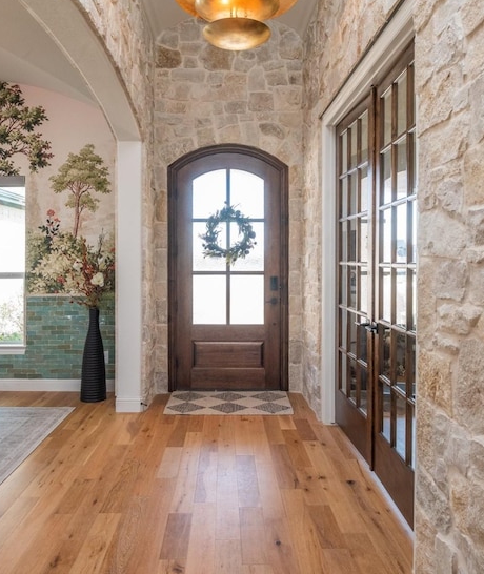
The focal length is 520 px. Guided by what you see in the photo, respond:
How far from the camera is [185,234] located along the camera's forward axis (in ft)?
15.7

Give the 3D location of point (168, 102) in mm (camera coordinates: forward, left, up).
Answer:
(4669, 667, 1677)

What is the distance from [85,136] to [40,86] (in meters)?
0.58

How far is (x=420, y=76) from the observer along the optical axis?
6.32ft

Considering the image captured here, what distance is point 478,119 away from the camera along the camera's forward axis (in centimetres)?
153

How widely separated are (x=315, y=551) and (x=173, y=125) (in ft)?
12.2

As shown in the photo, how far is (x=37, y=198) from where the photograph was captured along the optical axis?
15.8 feet

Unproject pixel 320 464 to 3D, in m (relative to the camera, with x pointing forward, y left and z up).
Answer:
(3.12, -0.47, -1.06)

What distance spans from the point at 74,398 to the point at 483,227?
3.98 metres

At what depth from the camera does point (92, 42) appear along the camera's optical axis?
2.67 metres

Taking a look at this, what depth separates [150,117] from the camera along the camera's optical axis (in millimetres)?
4504

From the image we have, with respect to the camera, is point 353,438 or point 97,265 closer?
point 353,438

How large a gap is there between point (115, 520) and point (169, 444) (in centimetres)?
105

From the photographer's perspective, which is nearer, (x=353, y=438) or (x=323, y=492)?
(x=323, y=492)

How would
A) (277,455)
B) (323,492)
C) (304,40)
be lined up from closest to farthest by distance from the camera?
(323,492) → (277,455) → (304,40)

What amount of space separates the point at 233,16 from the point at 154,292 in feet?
8.77

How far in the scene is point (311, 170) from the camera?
436cm

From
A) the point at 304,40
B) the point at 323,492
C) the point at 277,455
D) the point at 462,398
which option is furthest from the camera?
the point at 304,40

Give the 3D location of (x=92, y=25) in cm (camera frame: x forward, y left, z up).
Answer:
(250, 73, 128)

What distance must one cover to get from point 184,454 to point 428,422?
5.96 feet

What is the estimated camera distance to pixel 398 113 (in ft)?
8.49

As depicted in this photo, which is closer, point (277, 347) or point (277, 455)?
point (277, 455)

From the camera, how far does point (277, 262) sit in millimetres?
4843
